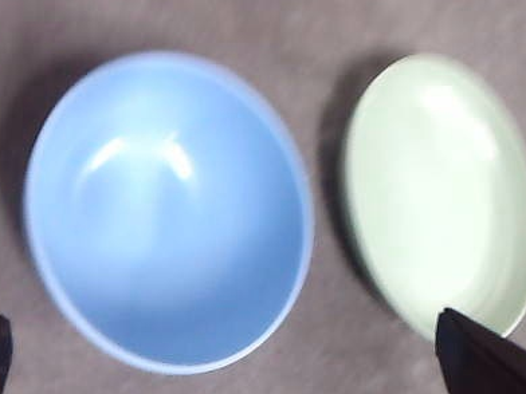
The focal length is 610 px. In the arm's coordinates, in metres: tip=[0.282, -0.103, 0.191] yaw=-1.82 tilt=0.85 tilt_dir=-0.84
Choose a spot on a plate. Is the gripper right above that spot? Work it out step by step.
Plate: pixel (444, 194)
Where the gripper would land: (13, 359)
Offset right in the image ≈ 0.291 m
Offset up in the image ≈ 0.117 m
Image right, in the arm's axes = (cos(yaw), sin(yaw)) = (cos(-1.82), sin(-1.82)) = (-0.247, -0.969)
Image up, in the arm's axes = (-sin(yaw), cos(yaw)) = (0.969, -0.247)
Move = offset right × image right + offset up × image up = 0.291 × (-0.247, -0.969) + 0.117 × (0.969, -0.247) = (0.041, -0.311) m
Goal = tip + move = (0.282, -0.103) + (0.041, -0.311) = (0.323, -0.414) m
Length of the move = √(0.041² + (-0.311)²) = 0.314 m
Lined up (within 0.02 m)? 0.314 ≥ 0.02, so no
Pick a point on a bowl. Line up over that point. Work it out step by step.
Bowl: pixel (169, 209)
Where the gripper would land: (13, 359)
Offset right in the image ≈ 0.070 m
Offset up in the image ≈ 0.075 m
Image right, in the arm's axes = (cos(yaw), sin(yaw)) = (cos(-1.82), sin(-1.82)) = (-0.247, -0.969)
Image up, in the arm's axes = (-sin(yaw), cos(yaw)) = (0.969, -0.247)
Move = offset right × image right + offset up × image up = 0.070 × (-0.247, -0.969) + 0.075 × (0.969, -0.247) = (0.055, -0.086) m
Goal = tip + move = (0.282, -0.103) + (0.055, -0.086) = (0.337, -0.189) m
Length of the move = √(0.055² + (-0.086)²) = 0.102 m
Already lined up (within 0.02 m)? 0.102 ≥ 0.02, so no
